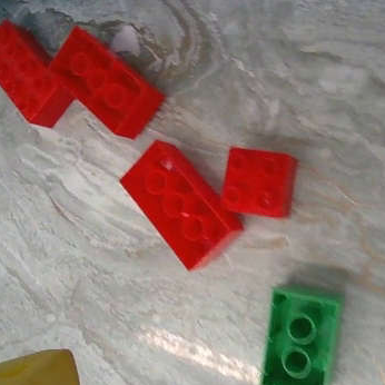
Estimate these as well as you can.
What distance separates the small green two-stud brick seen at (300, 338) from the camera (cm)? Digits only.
19.3
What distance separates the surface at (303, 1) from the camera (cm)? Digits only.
22.2
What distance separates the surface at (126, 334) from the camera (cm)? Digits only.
26.2
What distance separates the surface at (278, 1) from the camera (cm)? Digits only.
22.8
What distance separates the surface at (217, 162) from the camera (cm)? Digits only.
24.1
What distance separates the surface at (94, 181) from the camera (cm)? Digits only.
27.7
